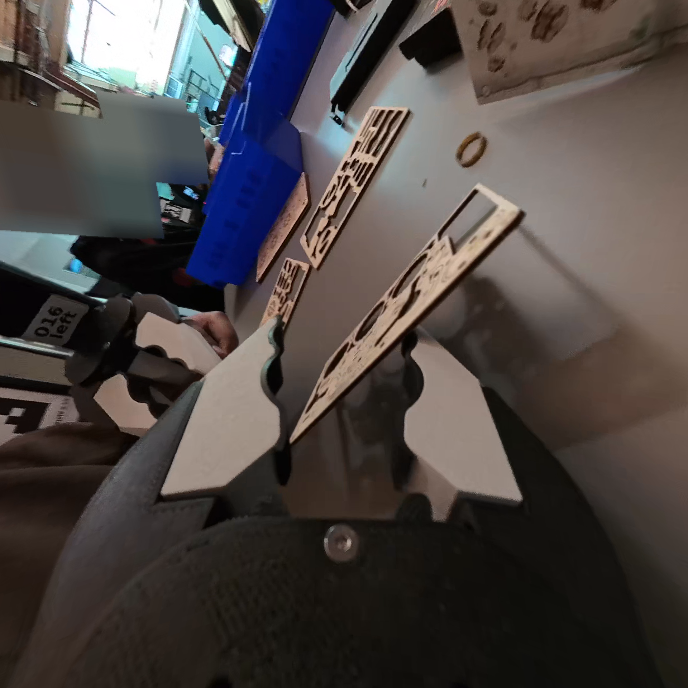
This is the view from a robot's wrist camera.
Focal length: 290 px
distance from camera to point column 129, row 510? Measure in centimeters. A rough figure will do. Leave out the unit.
6
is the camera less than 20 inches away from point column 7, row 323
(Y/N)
Y.
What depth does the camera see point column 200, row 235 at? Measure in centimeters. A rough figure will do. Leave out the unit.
49
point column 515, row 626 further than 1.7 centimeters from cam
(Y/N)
Y.
